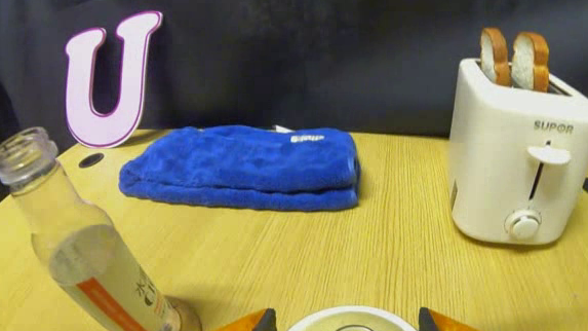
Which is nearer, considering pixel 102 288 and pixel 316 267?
pixel 102 288

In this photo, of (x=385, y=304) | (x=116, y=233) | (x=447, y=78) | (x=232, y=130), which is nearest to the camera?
(x=116, y=233)

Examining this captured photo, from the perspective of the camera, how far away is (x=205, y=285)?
29.1 cm

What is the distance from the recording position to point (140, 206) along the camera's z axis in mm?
429

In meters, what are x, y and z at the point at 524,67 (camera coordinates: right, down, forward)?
(0.253, -0.131, 0.291)

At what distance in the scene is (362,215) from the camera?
14.32 inches

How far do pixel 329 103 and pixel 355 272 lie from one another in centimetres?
36.2

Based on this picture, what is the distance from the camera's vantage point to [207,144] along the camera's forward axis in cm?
52.2

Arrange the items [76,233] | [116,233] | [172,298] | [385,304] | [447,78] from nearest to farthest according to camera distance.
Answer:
1. [76,233]
2. [116,233]
3. [385,304]
4. [172,298]
5. [447,78]

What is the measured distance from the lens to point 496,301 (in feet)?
0.722

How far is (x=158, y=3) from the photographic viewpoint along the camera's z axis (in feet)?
1.734

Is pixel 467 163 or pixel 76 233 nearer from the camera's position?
pixel 76 233

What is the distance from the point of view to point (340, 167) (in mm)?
382

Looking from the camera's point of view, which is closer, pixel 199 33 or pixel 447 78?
pixel 447 78

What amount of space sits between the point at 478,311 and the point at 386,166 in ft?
0.921

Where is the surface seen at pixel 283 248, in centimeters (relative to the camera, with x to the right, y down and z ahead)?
(-1.2, 9.6, 33.1)

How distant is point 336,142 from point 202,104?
317 millimetres

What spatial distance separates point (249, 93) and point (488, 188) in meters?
0.463

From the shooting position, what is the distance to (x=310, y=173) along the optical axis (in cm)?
39.1

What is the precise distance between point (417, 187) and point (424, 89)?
19.7 centimetres

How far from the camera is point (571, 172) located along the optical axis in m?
0.209

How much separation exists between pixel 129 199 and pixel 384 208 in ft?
1.181

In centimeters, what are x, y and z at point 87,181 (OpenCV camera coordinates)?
(-38.1, 2.8, 51.9)
